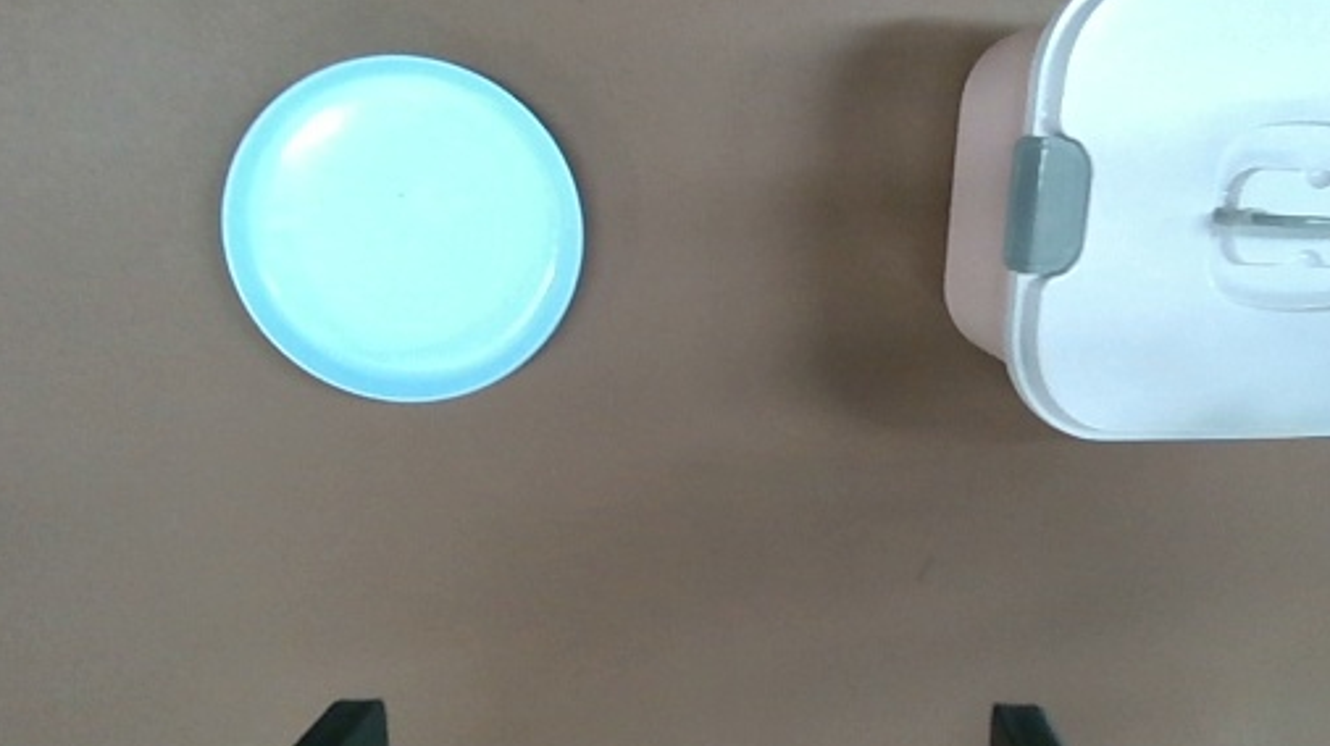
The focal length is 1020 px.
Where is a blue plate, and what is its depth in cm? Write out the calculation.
Pixel: (403, 229)
Opposite edges: (222, 229), (582, 229)
Span in the image = 582 - 222 = 360 px
True span ≈ 18.8 cm
Distance from the camera = focal length * true span / span in the image = 1020 * 18.8 / 360 = 53.3 cm
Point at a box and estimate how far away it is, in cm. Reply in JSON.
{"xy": [1270, 235], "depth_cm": 52.2}
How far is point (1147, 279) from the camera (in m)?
0.508
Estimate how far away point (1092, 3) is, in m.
0.471
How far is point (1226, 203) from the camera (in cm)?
51.2
